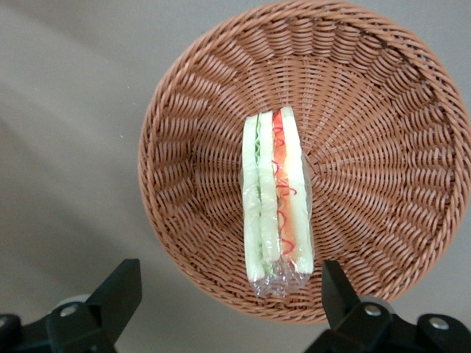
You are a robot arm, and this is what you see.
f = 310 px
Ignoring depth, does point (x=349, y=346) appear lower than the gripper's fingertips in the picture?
Yes.

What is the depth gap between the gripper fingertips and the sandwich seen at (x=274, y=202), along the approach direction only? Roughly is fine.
Roughly 7 centimetres ahead of the tips.

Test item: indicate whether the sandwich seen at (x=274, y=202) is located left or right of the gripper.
Going by the photo, right.

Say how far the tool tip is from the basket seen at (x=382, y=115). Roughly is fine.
approx 21 centimetres

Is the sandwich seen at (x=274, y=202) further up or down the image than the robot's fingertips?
The sandwich seen at (x=274, y=202) is further up in the image.

